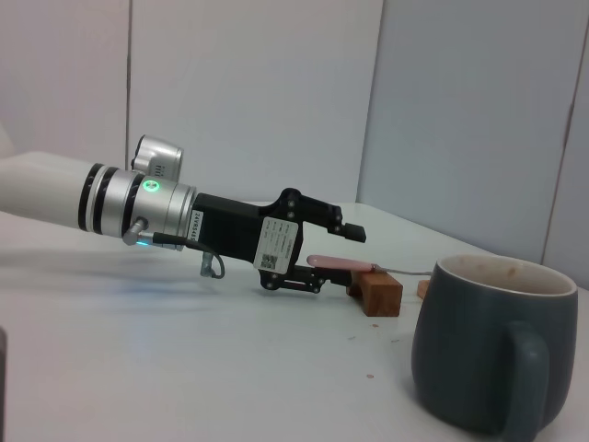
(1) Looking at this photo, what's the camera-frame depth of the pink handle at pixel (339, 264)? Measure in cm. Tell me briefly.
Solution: Its depth is about 49.2 cm.
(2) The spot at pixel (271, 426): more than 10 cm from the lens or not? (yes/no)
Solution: Yes
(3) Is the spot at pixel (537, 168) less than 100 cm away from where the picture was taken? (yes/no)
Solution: Yes
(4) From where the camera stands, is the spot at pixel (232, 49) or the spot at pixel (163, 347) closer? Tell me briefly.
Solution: The spot at pixel (163, 347), I think.
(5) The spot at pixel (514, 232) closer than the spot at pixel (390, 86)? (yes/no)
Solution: Yes
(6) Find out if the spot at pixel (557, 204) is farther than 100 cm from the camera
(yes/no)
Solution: No
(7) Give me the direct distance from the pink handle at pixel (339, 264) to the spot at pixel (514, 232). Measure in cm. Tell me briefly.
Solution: Roughly 35.1 cm.
